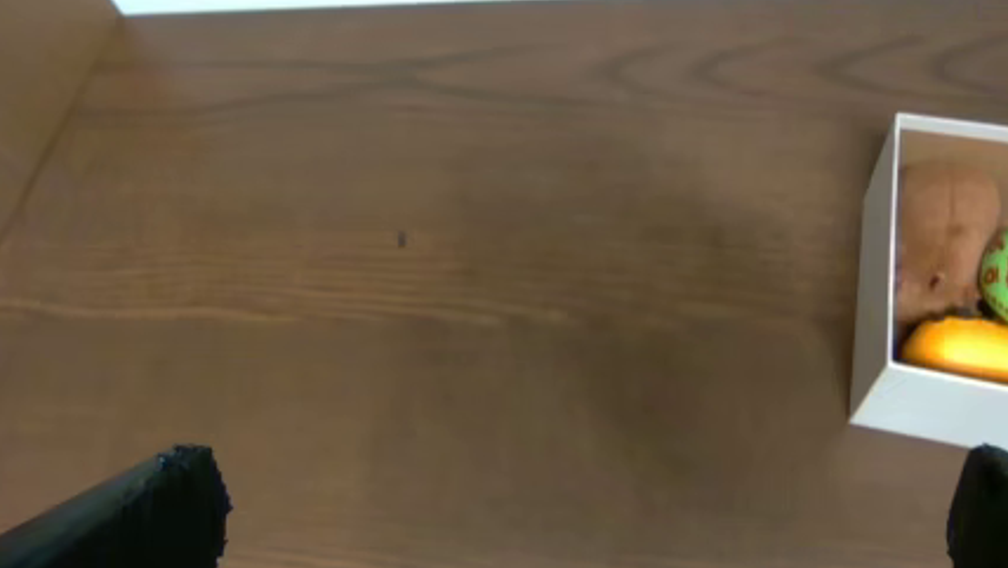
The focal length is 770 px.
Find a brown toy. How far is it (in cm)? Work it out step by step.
Pixel: (947, 192)
Edges: (947, 163), (947, 309)
Size in pixels = 309 - 163 = 146 px
Physical size ≈ 9.7 cm
Depth = focal length × physical size / size in pixels = 770 × 9.7 / 146 = 51.2 cm
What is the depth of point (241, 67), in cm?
75.1
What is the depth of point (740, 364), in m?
0.54
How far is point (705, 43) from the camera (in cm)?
70.4
